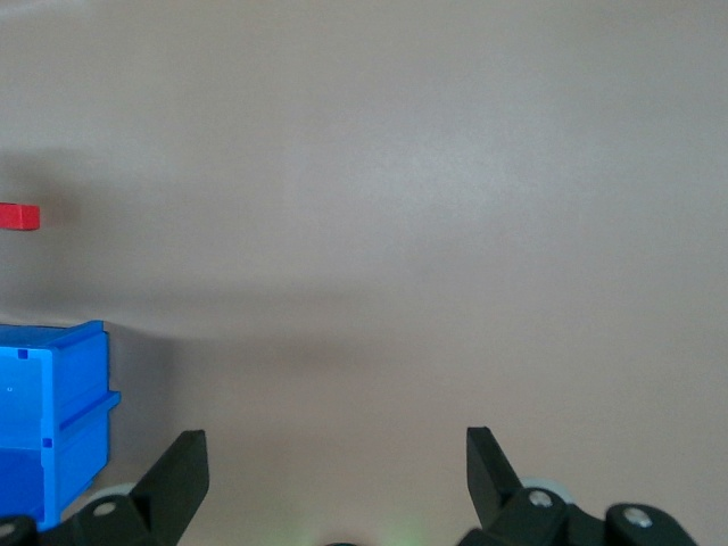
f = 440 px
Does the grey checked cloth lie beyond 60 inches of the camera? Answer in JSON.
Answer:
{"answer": null}
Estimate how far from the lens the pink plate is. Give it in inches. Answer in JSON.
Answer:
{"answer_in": null}
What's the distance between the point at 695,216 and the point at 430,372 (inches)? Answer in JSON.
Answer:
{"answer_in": 18.1}
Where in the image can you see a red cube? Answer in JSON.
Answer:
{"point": [16, 216]}
